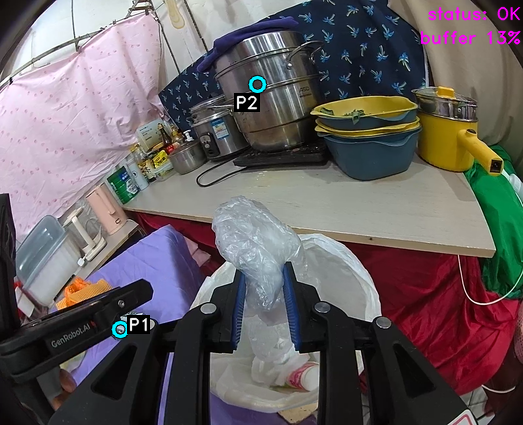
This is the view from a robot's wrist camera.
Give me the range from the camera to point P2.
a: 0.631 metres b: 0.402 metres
b
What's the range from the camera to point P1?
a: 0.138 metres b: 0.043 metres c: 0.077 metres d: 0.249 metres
d
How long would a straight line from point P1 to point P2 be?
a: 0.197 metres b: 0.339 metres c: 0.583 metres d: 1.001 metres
c
